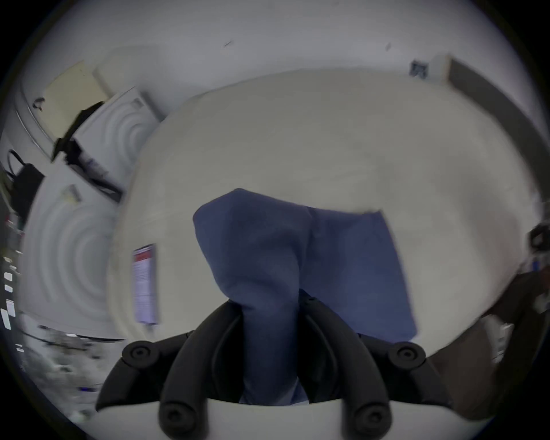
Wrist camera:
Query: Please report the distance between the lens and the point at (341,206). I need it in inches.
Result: 8.6 inches.
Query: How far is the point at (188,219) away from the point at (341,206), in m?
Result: 0.261 meters.
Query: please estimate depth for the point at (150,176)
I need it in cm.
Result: 38.0 centimeters.
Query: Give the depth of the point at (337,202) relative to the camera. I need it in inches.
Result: 8.8 inches.
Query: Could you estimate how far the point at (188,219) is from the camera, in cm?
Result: 27.5 centimeters.
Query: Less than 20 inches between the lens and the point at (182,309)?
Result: Yes.
